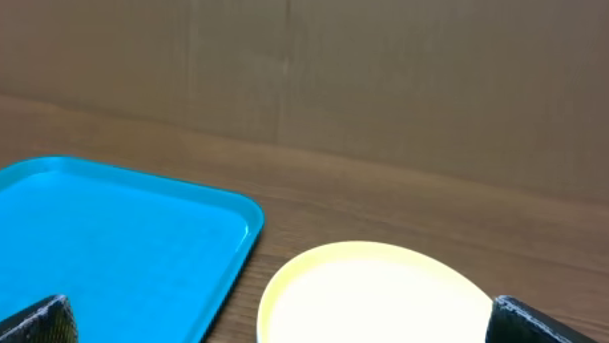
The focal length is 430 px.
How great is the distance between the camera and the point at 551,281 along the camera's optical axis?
1.412 ft

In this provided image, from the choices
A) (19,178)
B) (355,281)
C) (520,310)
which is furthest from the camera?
(19,178)

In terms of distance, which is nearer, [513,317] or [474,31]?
[513,317]

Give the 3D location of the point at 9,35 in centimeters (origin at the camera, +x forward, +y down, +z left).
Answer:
(67.7, -22.6, 48.9)

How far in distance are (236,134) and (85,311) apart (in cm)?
38.7

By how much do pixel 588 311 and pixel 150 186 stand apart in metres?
0.450

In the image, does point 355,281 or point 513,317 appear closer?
point 513,317

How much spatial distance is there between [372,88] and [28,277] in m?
0.455

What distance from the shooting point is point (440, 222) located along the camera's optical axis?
19.87 inches

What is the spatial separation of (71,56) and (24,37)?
8.9 cm

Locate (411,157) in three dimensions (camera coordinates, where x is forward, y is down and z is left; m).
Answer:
(0.625, -0.020, -0.151)

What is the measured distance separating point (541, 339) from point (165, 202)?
17.25 inches

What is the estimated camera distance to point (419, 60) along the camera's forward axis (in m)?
0.570

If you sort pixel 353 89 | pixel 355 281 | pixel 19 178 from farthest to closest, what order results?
pixel 353 89 → pixel 19 178 → pixel 355 281

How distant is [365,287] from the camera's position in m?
0.370

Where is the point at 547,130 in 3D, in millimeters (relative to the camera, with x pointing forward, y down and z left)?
(574, -53, -314)

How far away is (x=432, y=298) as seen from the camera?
0.366 metres

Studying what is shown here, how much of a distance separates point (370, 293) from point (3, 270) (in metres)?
0.308

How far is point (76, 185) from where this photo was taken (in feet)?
1.574

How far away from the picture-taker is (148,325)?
1.037ft

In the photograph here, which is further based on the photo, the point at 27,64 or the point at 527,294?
the point at 27,64

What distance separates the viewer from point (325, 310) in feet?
1.127

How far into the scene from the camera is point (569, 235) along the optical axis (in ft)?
1.673
